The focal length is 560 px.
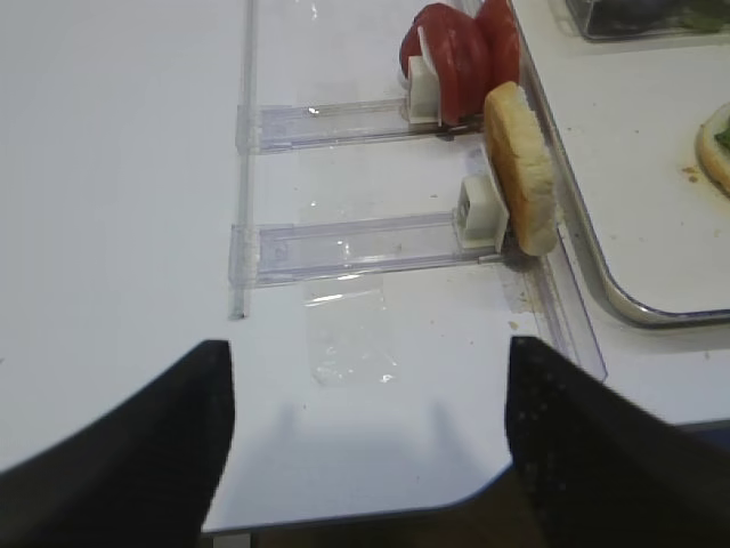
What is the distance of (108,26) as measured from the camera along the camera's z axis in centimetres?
45.2

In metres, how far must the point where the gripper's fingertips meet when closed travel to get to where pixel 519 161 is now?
0.163

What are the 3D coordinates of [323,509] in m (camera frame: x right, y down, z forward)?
(-0.019, 0.117, 0.252)

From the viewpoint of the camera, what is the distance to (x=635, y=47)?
0.411m

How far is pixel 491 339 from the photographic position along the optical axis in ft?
0.962

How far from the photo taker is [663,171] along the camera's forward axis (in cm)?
34.7

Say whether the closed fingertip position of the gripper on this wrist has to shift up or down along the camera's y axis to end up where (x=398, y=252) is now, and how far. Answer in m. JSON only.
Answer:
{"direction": "up", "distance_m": 0.025}

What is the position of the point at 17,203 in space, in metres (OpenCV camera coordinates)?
(-0.218, -0.027, 0.353)

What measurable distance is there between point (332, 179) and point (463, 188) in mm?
94

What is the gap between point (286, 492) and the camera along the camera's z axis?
25.6 centimetres

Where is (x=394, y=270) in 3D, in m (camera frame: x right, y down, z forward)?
(0.016, 0.013, 0.318)

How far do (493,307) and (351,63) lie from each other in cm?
22.0

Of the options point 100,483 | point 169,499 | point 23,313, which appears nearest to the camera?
point 100,483

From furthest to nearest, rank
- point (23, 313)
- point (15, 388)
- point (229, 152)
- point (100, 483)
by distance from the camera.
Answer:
point (229, 152) → point (23, 313) → point (15, 388) → point (100, 483)

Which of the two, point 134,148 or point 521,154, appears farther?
point 134,148

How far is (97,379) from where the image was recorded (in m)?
0.288

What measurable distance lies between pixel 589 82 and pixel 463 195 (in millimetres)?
162

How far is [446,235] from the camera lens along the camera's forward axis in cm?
33.0

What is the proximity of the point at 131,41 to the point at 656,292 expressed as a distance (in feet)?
1.346

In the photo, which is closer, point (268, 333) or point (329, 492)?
point (329, 492)

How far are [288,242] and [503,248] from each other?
125 mm

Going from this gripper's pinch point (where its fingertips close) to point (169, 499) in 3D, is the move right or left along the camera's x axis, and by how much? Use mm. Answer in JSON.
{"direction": "left", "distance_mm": 31}

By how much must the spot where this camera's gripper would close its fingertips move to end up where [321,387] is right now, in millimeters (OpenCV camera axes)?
(-24, 43, 161)

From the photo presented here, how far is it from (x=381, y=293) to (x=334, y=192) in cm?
7.8

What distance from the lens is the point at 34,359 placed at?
29.5 centimetres

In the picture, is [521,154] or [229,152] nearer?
[521,154]

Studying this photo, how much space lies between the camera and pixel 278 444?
0.267 m
